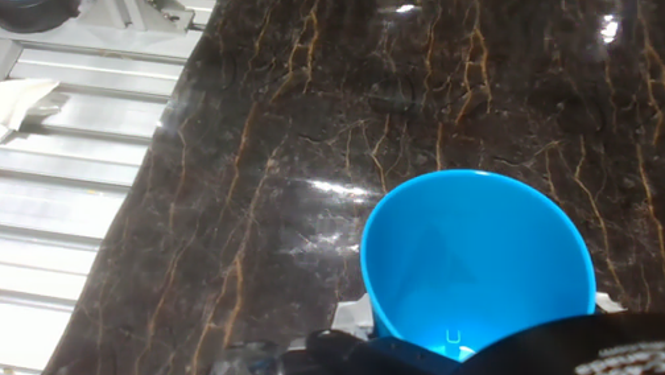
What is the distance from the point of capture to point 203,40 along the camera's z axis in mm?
518

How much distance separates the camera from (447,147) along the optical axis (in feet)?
1.446

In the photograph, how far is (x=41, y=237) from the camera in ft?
1.336

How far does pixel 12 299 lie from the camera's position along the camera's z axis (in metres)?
0.381

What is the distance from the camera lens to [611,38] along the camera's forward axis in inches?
19.97

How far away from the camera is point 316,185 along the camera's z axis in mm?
423

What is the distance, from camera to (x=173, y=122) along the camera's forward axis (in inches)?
18.21

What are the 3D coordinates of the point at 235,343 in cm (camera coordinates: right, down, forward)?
(-5.7, 9.2, 35.7)

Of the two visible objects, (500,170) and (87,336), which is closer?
(87,336)

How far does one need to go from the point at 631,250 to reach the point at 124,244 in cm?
33.2

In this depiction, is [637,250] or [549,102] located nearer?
[637,250]

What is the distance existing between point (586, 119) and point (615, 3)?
0.156 m

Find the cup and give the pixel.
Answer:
[479, 263]

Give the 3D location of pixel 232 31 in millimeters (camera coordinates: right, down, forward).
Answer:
(-87, -137, 526)

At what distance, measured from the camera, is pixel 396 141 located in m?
0.446

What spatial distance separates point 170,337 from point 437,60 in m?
0.300

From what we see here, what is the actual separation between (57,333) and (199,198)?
0.389 feet

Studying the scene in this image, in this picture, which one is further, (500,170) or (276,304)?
(500,170)
